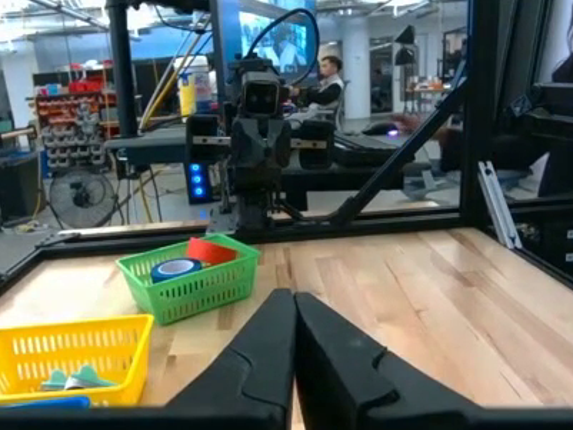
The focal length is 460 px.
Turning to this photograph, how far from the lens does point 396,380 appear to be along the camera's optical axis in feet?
0.21

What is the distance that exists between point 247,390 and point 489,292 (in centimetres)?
41.5

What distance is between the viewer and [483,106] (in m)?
0.64

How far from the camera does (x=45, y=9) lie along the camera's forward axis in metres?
3.16

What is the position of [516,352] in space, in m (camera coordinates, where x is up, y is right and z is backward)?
(-0.100, 0.167, -0.346)

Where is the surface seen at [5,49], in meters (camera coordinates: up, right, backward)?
(1.205, -2.045, -3.216)

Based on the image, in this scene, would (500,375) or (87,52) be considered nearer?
(500,375)

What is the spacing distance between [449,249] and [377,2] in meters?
2.78

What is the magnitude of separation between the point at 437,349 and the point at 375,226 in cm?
25.8

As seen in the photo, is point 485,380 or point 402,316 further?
point 402,316

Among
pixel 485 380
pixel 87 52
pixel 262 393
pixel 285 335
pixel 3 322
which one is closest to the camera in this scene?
pixel 262 393

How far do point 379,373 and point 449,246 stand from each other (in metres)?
0.48

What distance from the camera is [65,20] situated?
320.7 cm

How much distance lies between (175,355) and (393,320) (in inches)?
7.28

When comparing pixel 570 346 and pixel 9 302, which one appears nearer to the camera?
pixel 570 346

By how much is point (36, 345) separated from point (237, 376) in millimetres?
383

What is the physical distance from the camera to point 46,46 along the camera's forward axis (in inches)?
127.91

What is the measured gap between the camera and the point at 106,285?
512 mm

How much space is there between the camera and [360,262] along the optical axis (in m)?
0.50

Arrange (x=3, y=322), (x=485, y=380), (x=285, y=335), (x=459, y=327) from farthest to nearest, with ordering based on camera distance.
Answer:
(x=3, y=322) > (x=459, y=327) > (x=485, y=380) > (x=285, y=335)

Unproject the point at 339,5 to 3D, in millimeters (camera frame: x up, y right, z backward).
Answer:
(1316, 323, -2969)

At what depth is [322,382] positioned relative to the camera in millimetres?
76

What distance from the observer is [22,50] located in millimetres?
3243
